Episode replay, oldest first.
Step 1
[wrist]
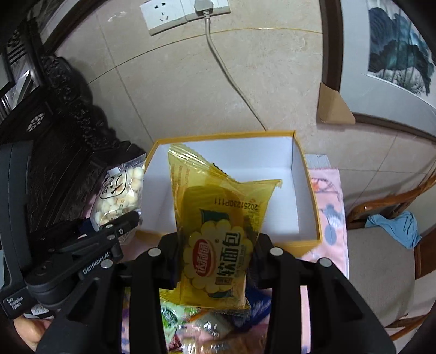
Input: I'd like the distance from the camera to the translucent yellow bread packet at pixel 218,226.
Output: 85 millimeters
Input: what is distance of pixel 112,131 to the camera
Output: 490 millimeters
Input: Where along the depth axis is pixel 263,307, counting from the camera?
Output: 200 millimeters
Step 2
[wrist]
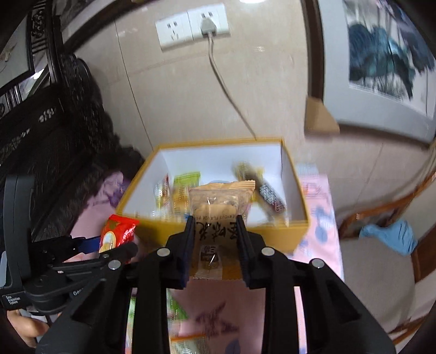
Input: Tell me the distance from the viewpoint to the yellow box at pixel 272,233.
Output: 219 millimeters
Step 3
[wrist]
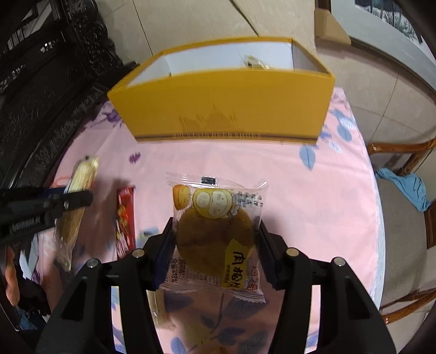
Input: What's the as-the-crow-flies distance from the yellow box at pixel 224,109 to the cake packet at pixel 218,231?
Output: 166 millimeters
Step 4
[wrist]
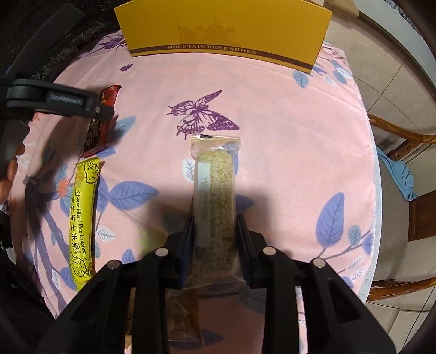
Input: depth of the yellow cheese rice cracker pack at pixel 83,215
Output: 114 millimeters
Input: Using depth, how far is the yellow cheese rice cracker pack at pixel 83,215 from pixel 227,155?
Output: 139 millimeters
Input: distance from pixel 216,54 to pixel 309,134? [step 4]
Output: 189 millimeters
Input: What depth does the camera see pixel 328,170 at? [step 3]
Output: 202 millimeters
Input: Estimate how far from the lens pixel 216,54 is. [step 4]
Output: 214 millimeters
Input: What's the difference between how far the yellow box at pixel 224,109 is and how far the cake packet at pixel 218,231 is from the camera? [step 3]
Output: 110 millimeters
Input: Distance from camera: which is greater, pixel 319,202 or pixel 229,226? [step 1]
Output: pixel 319,202
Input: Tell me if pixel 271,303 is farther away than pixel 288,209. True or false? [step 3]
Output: false
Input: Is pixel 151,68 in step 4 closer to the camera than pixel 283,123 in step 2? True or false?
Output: true
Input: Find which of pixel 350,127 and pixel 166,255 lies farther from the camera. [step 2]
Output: pixel 350,127
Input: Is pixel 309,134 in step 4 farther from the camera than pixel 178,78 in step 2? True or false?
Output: false
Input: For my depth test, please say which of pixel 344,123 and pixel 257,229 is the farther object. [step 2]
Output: pixel 344,123
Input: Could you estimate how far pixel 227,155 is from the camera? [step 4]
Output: 128 millimeters
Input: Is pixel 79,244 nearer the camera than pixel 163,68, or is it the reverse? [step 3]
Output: pixel 79,244
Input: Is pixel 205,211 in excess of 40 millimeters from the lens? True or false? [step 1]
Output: true
